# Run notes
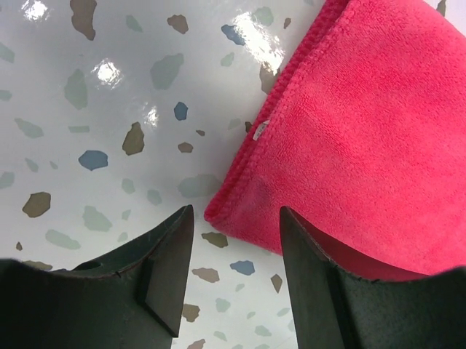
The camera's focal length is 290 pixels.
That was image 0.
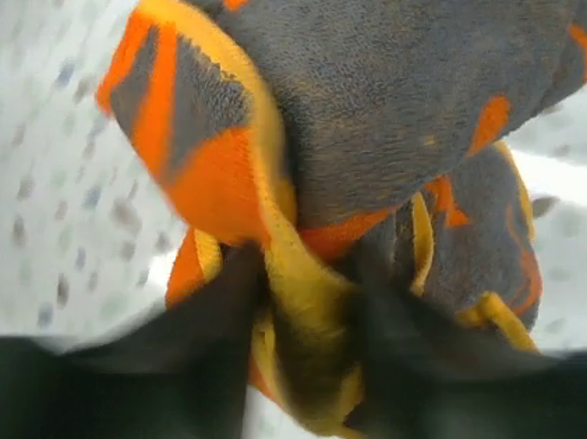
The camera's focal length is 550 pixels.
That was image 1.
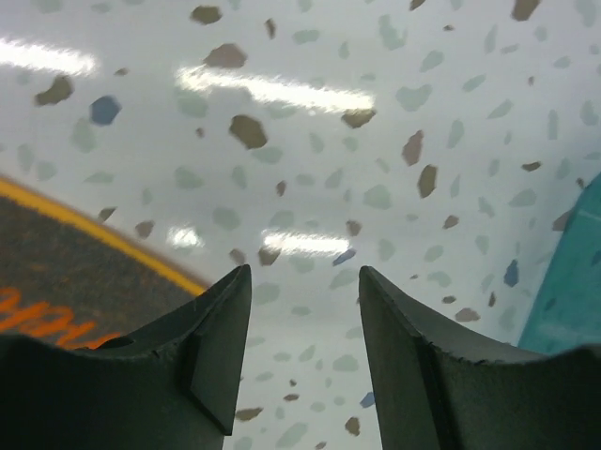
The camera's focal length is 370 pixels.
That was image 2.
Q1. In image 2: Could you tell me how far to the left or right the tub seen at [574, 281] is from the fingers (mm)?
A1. 189 millimetres right

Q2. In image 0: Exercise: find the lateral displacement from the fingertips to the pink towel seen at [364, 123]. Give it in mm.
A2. 70 millimetres right

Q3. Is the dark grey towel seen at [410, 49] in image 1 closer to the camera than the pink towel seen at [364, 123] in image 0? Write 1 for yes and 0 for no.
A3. 1

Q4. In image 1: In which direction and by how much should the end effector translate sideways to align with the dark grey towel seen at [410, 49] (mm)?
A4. 22 millimetres right

